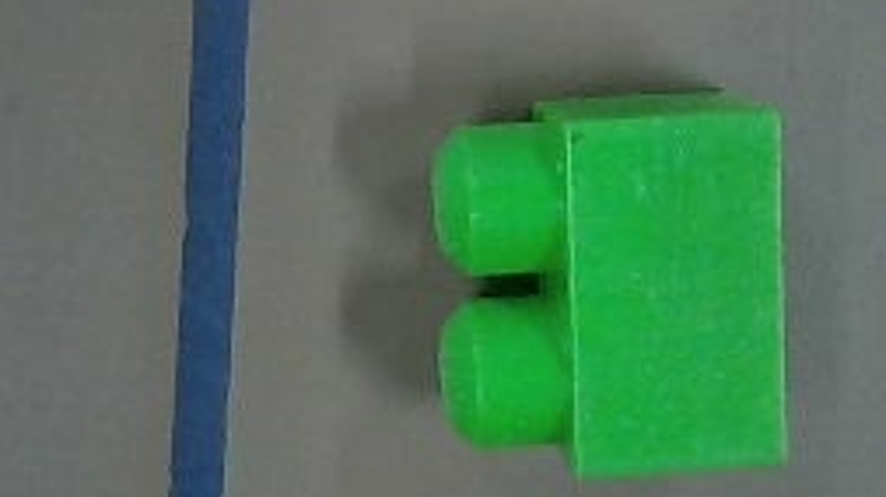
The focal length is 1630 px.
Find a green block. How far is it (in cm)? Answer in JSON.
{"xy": [628, 204], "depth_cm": 27.6}
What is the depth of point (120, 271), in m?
0.306
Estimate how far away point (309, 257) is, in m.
0.308
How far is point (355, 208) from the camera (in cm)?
30.7
